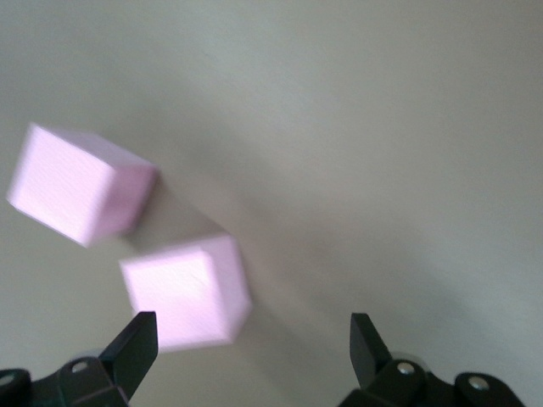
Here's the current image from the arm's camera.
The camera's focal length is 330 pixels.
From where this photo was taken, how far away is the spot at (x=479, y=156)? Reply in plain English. Looks like 24.0 centimetres.
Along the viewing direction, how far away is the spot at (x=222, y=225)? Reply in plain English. About 27.2 centimetres from the camera.
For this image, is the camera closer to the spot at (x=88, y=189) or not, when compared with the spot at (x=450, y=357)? Yes.
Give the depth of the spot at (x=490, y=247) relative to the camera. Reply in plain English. The depth is 24.5 centimetres.
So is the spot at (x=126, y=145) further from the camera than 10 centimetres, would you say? Yes.
